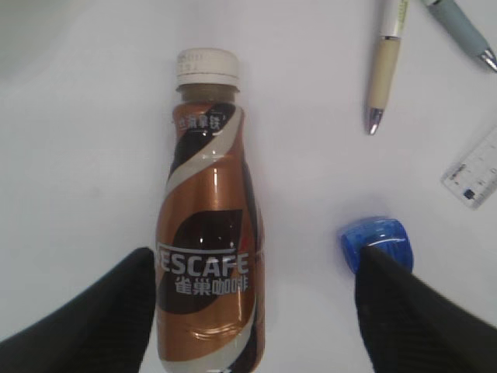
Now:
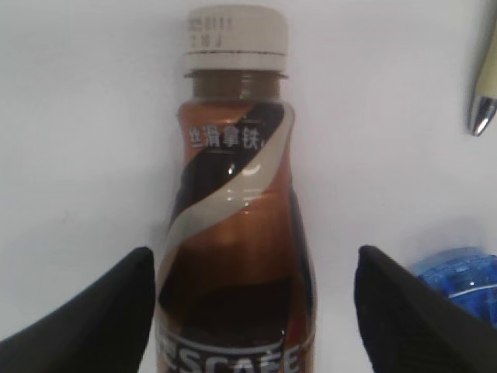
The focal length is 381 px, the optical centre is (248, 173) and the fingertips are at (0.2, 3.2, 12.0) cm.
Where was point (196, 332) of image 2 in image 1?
[182, 241]
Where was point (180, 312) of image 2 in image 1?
[172, 231]
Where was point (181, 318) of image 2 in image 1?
[172, 234]
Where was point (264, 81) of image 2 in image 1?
[223, 91]
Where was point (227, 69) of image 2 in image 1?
[200, 83]
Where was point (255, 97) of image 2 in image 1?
[218, 100]
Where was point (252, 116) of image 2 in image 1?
[216, 109]
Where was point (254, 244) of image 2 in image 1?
[218, 186]
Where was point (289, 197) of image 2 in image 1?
[241, 161]
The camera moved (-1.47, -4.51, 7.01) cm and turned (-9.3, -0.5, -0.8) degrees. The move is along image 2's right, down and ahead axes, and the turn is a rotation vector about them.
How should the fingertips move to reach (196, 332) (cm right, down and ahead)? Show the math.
Match in image 1: (182, 241)
Lens distortion: small
Without the rotation = (182, 241) rotated by (9.3, 0.5, 0.8) degrees = (186, 178)
Parallax in y = 178 − 332 = -154 px
Pixels from centre = 178 − 173 = 5 px
Depth = (focal length × move down − pixels from centre × move ahead) ÷ parallax = (381 × (-4.51) − 5 × 7.01) ÷ (-154) = (-1718.31 − 35.05) ÷ (-154) = -1753.36 ÷ (-154) = 11.4 cm
Right of the camera = (x − centre x) × depth ÷ focal length = (196 − 248) × 11.4 ÷ 381 = -1.6 cm
Down from the camera = (y − centre y) × depth ÷ focal length = (332 − 173) × 11.4 ÷ 381 = 4.8 cm
Offset = (right, down, depth) − fingertips = (-1.6, 4.8, 11.4) − (0.2, 3.2, 12.0) = (-1.8, 1.6, -0.6) cm
Between the fingers? maybe
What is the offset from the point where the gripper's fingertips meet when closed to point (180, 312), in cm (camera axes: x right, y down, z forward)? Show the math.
Match in image 1: (172, 231)
Lens distortion: small
Without the rotation = (172, 231) rotated by (9.3, 0.5, 0.8) degrees = (176, 168)
Parallax in y = 168 − 312 = -144 px
Pixels from centre = 168 − 173 = -5 px
Depth = (focal length × move down − pixels from centre × move ahead) ÷ parallax = (381 × (-4.51) − (-5) × 7.01) ÷ (-144) = (-1718.31 − (-35.05)) ÷ (-144) = -1683.26 ÷ (-144) = 11.7 cm
Right of the camera = (x − centre x) × depth ÷ focal length = (180 − 248) × 11.7 ÷ 381 = -2.1 cm
Down from the camera = (y − centre y) × depth ÷ focal length = (312 − 173) × 11.7 ÷ 381 = 4.3 cm
Offset = (right, down, depth) − fingertips = (-2.1, 4.3, 11.7) − (0.2, 3.2, 12.0) = (-2.3, 1.1, -0.3) cm
Between the fingers? maybe
